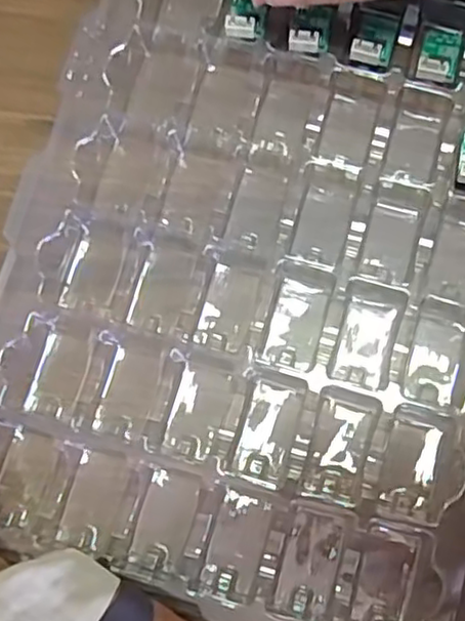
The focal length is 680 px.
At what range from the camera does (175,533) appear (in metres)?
0.266

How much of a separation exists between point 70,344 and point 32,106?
113 millimetres

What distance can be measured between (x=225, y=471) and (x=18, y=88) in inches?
7.87

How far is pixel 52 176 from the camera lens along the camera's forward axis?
31.5 centimetres

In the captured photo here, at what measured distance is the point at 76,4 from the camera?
338mm

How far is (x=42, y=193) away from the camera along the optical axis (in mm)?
314

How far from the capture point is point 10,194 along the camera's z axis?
316mm

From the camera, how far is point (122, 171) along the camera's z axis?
31.3cm

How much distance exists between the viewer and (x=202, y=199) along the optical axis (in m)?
0.307

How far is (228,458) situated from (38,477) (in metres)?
0.083

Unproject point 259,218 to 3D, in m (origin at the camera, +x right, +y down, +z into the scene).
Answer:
(0.013, -0.040, 0.306)

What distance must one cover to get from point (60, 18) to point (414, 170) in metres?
0.180

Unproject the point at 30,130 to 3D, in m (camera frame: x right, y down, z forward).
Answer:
(-0.090, -0.080, 0.322)

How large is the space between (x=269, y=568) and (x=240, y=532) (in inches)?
0.94

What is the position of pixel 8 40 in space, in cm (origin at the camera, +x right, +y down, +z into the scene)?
(-10.2, -12.4, 33.4)

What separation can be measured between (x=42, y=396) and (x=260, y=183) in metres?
0.130

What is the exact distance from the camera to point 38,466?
11.26 inches

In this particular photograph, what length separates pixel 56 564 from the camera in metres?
0.228
